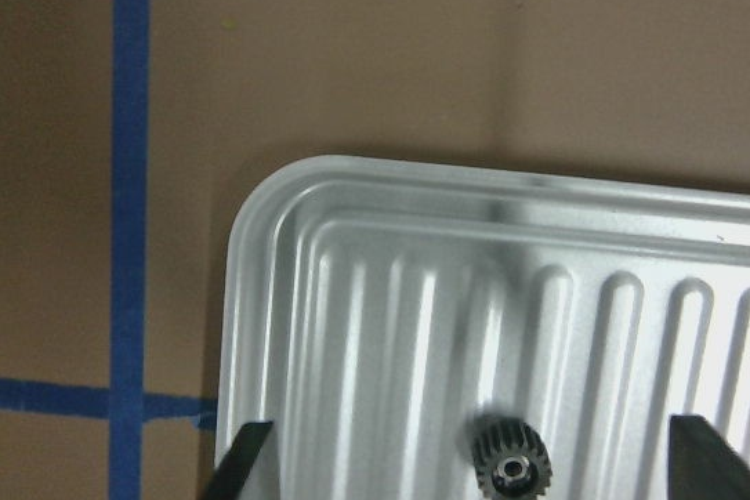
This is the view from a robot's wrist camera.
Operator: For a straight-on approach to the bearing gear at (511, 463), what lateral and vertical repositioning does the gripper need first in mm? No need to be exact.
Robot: 15 millimetres to the right, then 22 millimetres down
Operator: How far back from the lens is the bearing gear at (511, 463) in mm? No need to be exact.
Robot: 188 millimetres
